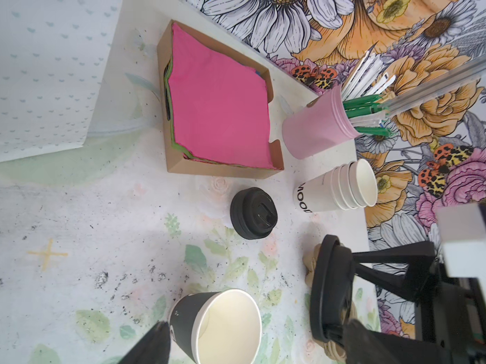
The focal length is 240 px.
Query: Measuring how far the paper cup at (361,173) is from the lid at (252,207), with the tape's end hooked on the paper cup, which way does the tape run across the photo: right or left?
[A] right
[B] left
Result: [B]
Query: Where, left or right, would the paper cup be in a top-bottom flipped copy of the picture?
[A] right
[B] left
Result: [A]
